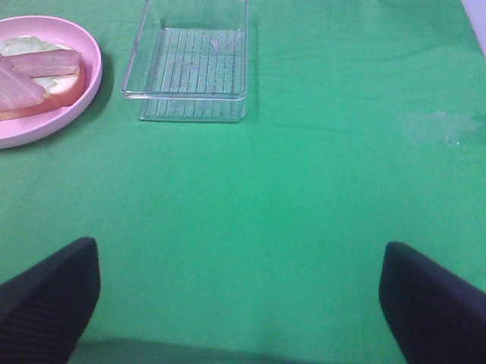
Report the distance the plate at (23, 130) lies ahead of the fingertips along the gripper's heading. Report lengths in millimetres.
approx. 304 mm

